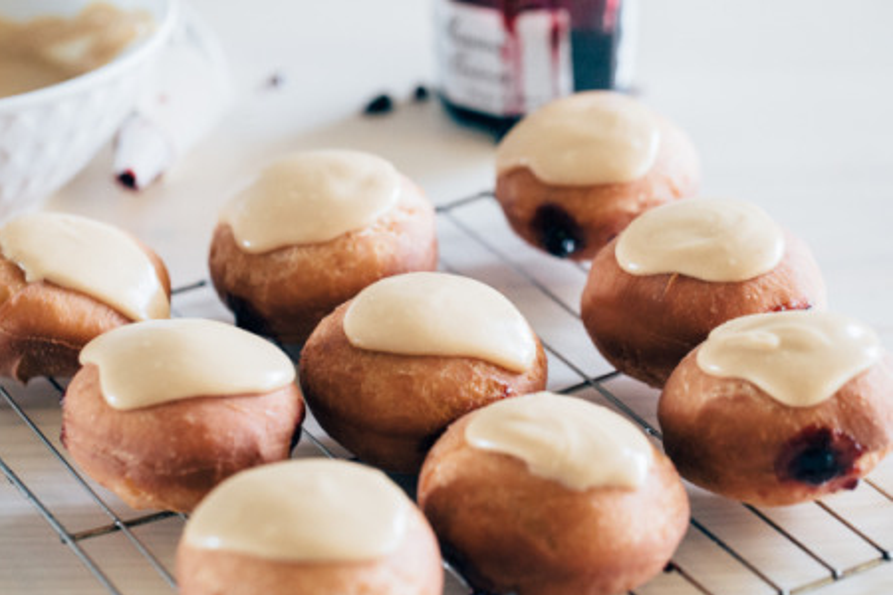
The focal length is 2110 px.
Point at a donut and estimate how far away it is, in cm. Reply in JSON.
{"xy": [552, 500], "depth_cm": 62.0}
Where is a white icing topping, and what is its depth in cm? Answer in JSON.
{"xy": [304, 512], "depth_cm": 59.8}
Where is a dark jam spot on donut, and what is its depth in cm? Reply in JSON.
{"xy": [818, 457], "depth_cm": 65.1}
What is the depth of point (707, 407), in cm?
66.3
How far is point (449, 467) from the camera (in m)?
0.640
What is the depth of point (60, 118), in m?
0.814
